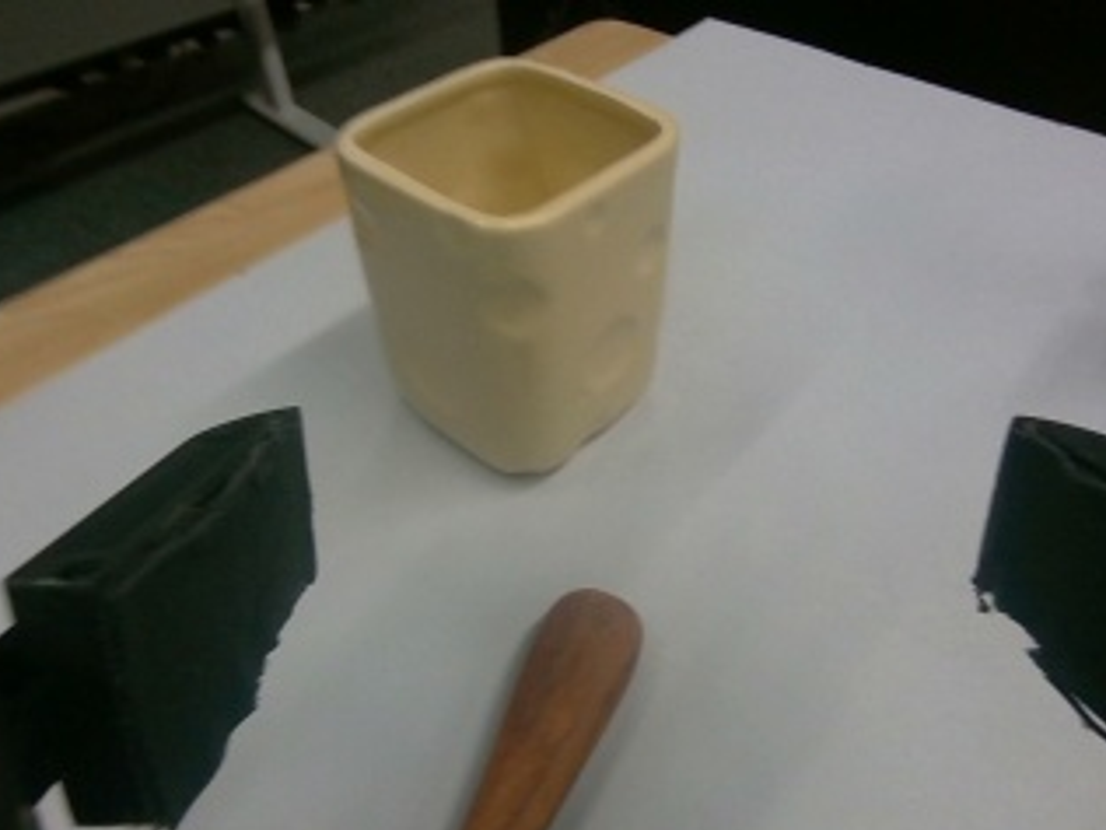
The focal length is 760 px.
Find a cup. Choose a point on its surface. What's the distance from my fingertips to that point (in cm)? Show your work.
Where the fingertips would meet: at (642, 471), depth ≈ 11.4 cm
Cup: at (509, 169), depth ≈ 27.4 cm
Forward = object depth - fingertip depth = 27.4 - 11.4 = 16.0 cm
Right of the fingertips ≈ -3.4 cm
Down from the fingertips ≈ -9.8 cm
Total distance = √(forward² + right² + down²) = √(16.0² + (-3.4)² + (-9.8)²) = 19.1 cm
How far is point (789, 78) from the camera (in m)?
0.497
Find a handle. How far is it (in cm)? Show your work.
Position in the image: (586, 649)
Edges: (508, 705), (595, 740)
Span in pixels = √((595 - 508)² + (740 - 705)²) = 94 px
Actual span ≈ 2.5 cm
Depth = focal length × actual span / span in pixels = 760 × 2.5 / 94 = 20.2 cm
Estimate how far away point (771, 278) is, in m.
0.358
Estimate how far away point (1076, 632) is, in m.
0.077
